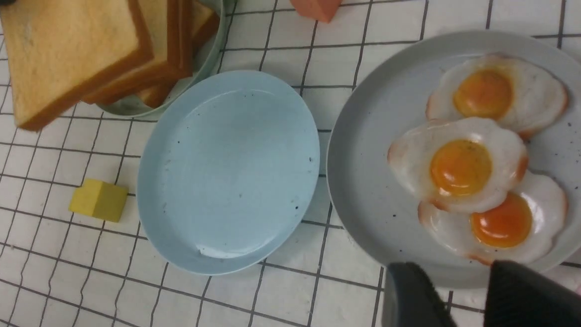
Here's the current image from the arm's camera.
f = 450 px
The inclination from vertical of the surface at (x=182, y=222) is 88 degrees.
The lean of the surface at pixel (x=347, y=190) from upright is 53 degrees.
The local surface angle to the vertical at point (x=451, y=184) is 76 degrees.
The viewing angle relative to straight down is 31 degrees.
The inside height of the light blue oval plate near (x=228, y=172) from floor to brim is 1.5 centimeters.
